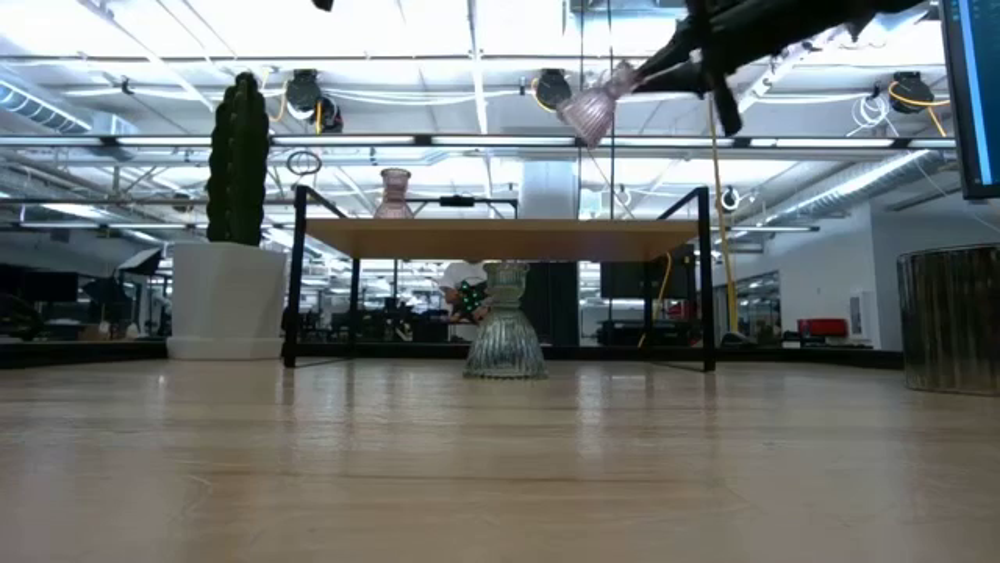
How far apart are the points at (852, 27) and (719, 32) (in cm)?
11.2
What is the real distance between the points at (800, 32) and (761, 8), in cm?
4.5
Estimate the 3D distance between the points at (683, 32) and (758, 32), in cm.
6.8
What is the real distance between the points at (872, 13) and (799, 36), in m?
0.058
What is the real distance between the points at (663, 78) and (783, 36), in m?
0.113
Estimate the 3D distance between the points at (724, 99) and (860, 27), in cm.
12.5
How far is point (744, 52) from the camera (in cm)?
50.1
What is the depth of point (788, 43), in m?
0.493
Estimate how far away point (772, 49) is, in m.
0.493
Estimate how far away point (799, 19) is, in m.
0.473
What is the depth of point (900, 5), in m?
0.467
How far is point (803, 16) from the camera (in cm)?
47.0
